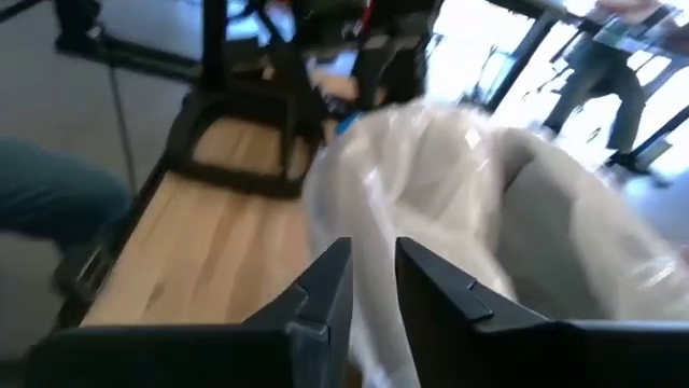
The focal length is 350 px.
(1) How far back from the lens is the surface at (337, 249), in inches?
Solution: About 3.7 in.
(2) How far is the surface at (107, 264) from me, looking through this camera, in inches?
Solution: About 15.1 in.
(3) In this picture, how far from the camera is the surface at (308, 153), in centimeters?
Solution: About 62.8 cm.
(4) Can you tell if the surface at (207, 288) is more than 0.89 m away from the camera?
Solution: No.
